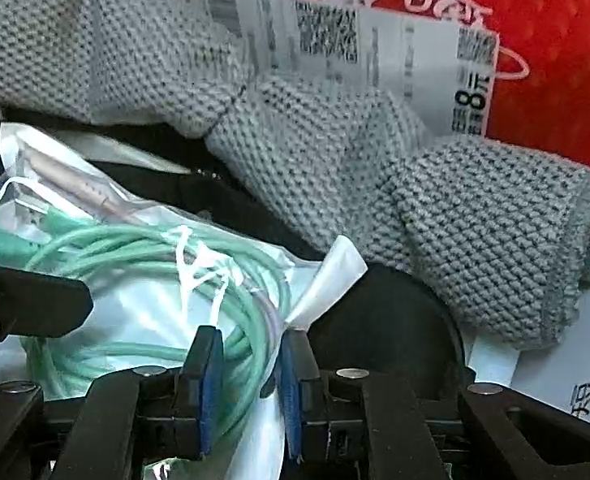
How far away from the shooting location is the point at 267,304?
7.00 inches

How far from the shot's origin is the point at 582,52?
0.584 feet

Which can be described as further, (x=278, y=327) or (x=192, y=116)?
(x=192, y=116)

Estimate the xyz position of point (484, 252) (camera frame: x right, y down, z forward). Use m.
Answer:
(0.054, 0.004, 0.167)

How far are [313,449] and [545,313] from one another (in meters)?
0.089

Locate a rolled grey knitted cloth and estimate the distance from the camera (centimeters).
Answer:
[84,51], 21.5 centimeters

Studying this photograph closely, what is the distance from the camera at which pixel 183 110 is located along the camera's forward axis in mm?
210

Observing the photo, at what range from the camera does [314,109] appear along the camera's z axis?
0.679 ft

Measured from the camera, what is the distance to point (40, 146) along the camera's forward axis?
19.6 cm

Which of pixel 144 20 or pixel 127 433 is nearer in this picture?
pixel 127 433

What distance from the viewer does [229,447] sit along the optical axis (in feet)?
0.478

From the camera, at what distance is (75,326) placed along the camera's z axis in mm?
162

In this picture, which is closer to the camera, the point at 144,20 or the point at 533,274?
the point at 533,274

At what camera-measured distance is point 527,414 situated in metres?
0.083

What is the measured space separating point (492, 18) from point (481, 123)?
47mm

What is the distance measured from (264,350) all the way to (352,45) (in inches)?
4.79

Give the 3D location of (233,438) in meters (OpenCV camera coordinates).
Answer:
(-0.015, 0.050, 0.147)

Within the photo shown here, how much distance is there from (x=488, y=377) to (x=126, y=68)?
0.545 feet
